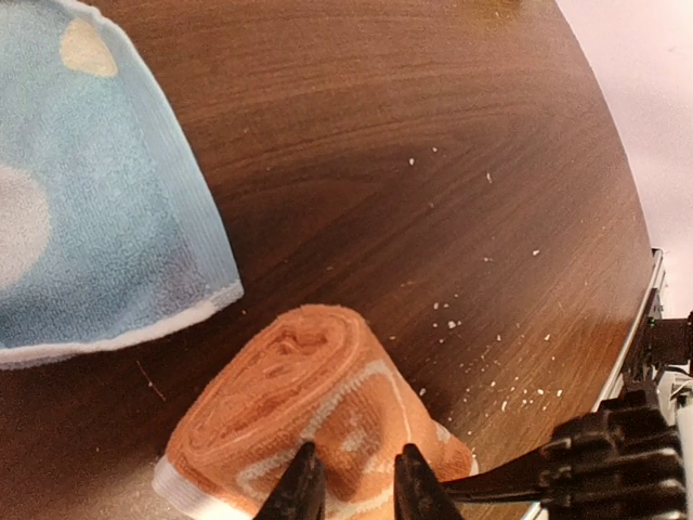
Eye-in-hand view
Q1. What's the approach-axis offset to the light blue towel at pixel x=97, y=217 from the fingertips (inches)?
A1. roughly 1.6in

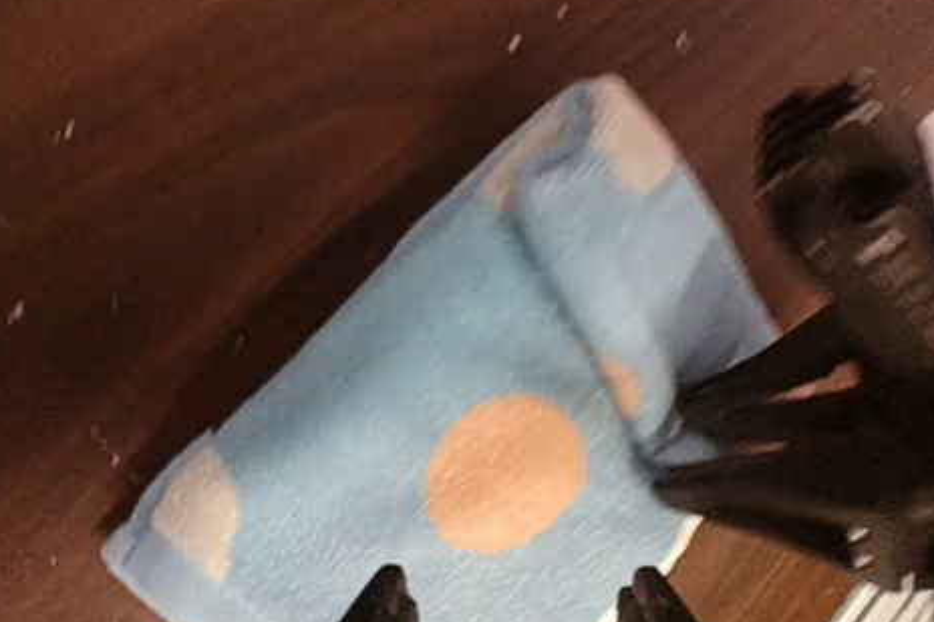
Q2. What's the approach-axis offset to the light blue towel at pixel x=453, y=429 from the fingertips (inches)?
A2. roughly 2.8in

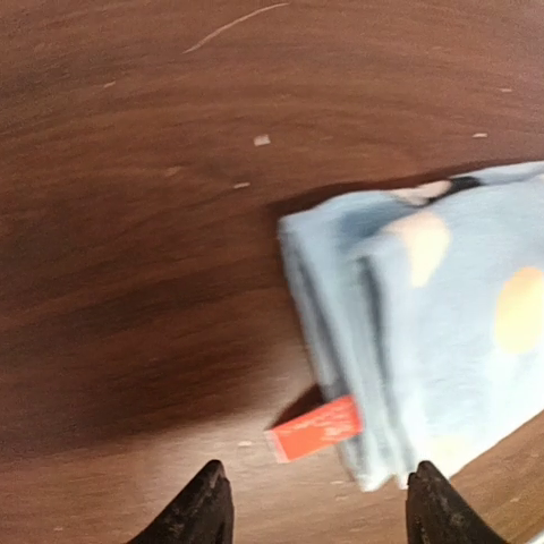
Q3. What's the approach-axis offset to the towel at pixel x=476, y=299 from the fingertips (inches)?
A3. roughly 3.1in

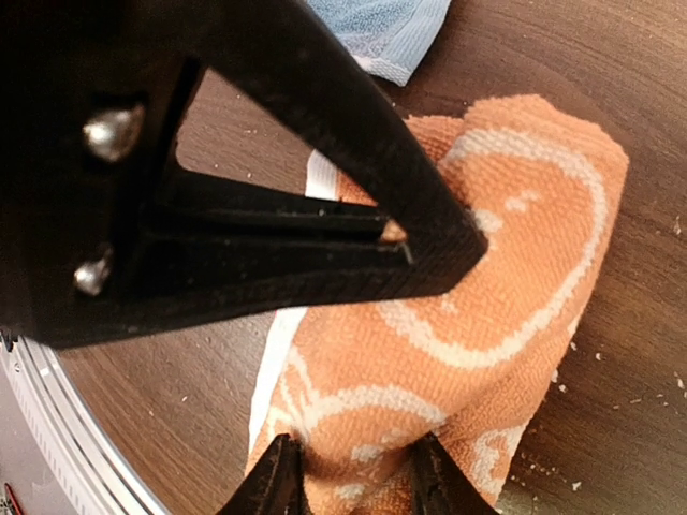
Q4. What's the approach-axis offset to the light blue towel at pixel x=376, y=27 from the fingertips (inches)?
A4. roughly 3.9in

